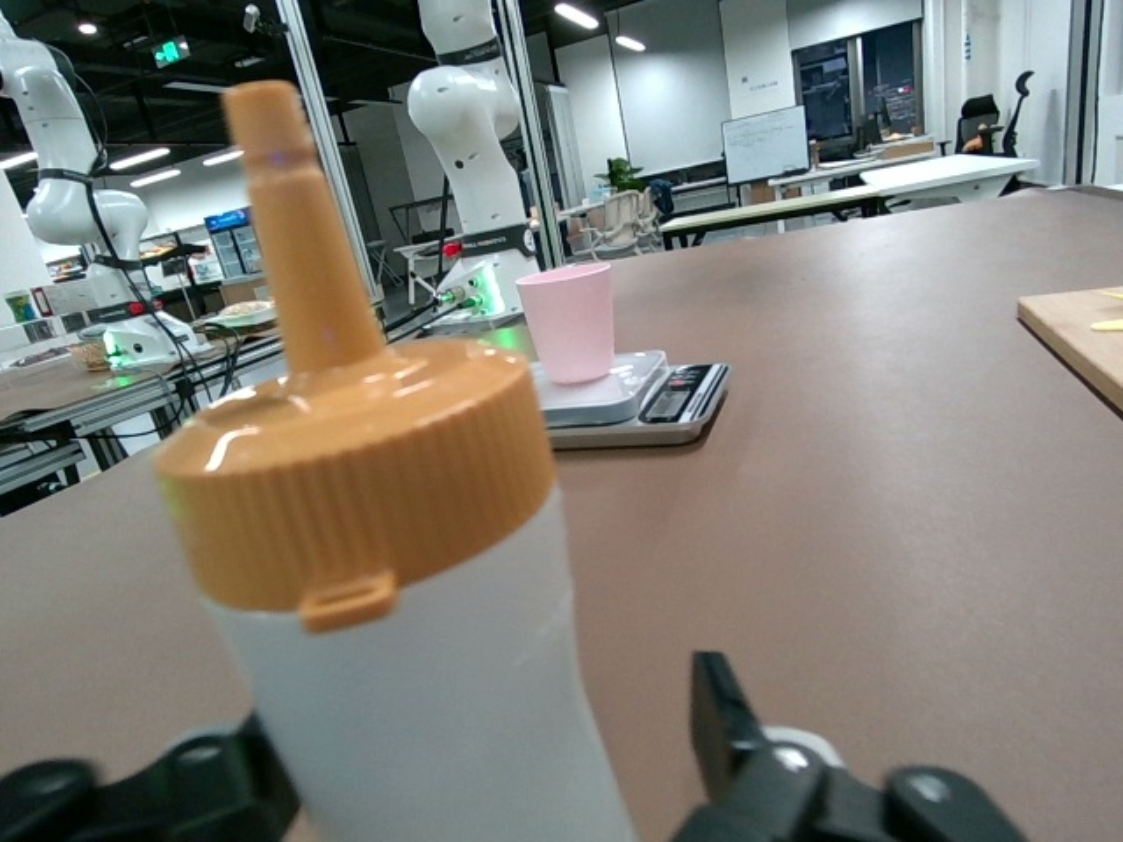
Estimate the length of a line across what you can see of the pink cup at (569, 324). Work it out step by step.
True size: about 6.3 cm
Opposite edges: (531, 329), (611, 319)
Size in pixels = sqrt((611 - 531)^2 + (329 - 319)^2) = 81 px
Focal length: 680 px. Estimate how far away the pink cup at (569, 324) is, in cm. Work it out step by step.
Distance = focal length * true size / size in pixels = 680 * 6.3 / 81 = 52.9 cm
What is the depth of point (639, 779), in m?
0.216
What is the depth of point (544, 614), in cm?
9.6
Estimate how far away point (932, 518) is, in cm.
32.7
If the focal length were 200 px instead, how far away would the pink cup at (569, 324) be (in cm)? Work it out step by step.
Distance = focal length * true size / size in pixels = 200 * 6.3 / 81 = 15.6 cm
